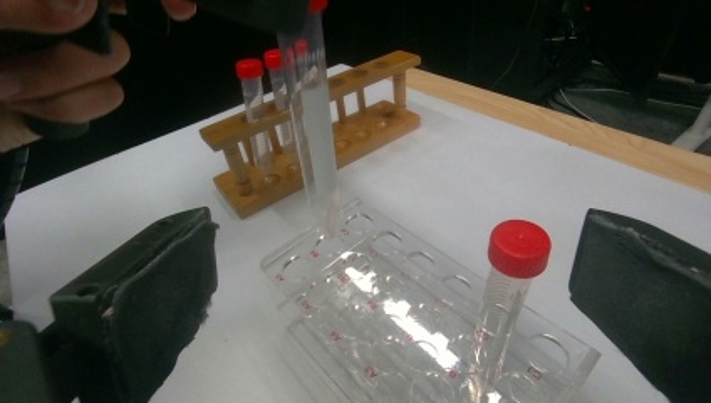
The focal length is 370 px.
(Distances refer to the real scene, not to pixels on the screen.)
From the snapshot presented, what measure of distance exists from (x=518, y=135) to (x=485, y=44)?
124.5 cm

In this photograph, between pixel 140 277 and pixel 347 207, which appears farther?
pixel 347 207

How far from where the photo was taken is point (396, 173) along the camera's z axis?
379 mm

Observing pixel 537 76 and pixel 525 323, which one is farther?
pixel 537 76

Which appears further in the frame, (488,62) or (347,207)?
(488,62)

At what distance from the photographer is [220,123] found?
32.1 cm

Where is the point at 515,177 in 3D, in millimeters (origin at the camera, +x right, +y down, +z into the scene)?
(156, -23, 353)

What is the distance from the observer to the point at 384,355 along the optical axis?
0.163 metres

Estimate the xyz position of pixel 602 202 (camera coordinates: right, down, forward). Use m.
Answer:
(0.216, 0.001, 0.316)

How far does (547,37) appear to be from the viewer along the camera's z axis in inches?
59.04

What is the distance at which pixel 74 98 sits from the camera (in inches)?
6.07

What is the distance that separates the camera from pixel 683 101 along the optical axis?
1559 millimetres

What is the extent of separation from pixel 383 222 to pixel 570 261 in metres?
0.155

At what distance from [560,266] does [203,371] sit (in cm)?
26.3

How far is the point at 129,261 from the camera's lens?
2.50 inches

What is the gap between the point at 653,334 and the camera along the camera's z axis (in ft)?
0.226

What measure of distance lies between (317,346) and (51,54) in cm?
20.8
